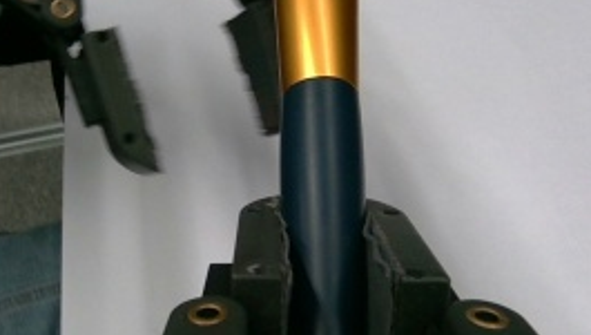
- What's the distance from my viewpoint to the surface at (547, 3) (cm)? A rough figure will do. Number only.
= 38
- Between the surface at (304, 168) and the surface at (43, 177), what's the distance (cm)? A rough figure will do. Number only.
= 106
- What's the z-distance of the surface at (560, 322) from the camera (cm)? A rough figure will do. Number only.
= 22
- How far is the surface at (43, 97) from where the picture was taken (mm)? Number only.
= 1156
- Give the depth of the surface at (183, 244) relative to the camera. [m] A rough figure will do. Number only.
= 0.25
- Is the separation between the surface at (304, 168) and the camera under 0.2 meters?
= yes
